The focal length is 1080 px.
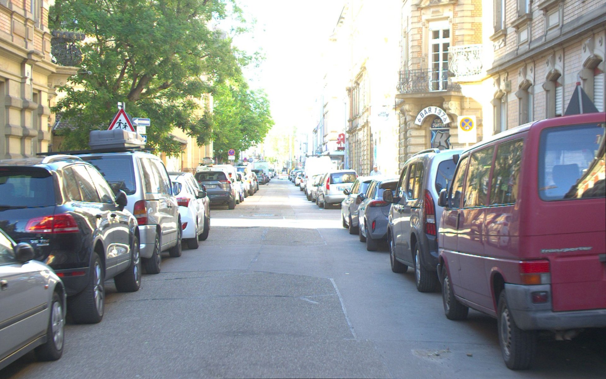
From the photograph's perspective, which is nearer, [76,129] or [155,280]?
[155,280]

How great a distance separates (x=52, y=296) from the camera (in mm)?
8389

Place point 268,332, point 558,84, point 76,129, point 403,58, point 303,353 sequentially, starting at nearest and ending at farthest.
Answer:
point 303,353 < point 268,332 < point 558,84 < point 76,129 < point 403,58

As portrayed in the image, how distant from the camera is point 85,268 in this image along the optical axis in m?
10.4

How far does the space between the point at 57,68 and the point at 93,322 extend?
18930 millimetres

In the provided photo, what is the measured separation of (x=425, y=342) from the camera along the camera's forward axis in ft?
32.3

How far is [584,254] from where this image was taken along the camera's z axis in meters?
7.76

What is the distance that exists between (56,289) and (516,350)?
12.1ft

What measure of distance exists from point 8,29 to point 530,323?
18235 millimetres

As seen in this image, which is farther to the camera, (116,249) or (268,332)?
(116,249)

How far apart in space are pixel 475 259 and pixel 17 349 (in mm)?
4261

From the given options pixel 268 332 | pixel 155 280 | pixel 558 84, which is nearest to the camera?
pixel 268 332

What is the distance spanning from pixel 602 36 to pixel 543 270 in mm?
12461

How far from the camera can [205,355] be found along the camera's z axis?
9014 millimetres

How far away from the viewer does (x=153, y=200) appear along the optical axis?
15797mm

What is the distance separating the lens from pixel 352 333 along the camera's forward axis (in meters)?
10.3

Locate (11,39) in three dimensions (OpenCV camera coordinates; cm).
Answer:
(-623, -312, 2330)

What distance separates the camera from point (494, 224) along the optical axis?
8.95 m

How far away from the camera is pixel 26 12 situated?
25.0 m

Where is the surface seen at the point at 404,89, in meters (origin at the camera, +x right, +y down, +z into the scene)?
(5.26, -4.88, 55.24)

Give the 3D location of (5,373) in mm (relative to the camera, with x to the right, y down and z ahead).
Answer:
(-1993, 1257, 7285)

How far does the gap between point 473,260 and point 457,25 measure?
35.5m

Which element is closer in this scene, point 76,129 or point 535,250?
point 535,250
